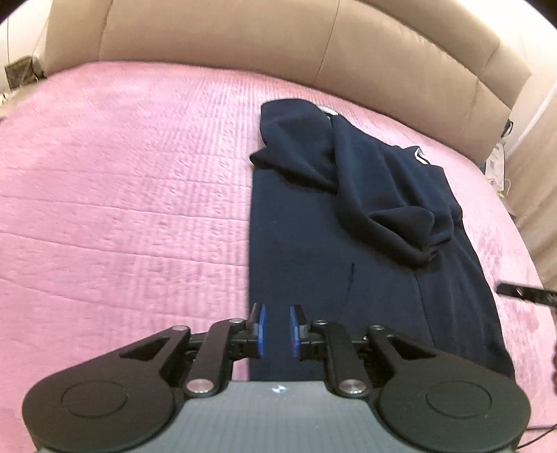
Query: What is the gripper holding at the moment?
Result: Nothing
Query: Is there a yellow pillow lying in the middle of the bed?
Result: No, there is no yellow pillow there.
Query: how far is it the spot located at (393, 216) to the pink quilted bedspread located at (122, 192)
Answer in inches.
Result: Approx. 15.8in
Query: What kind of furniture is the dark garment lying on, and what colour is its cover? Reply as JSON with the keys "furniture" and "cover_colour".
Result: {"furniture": "bed", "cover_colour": "pink"}
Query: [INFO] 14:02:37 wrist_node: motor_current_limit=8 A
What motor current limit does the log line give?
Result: 8 A
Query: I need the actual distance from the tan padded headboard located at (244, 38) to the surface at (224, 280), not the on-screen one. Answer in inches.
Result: Approx. 26.6in
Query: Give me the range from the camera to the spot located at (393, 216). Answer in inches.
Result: Approx. 14.6in
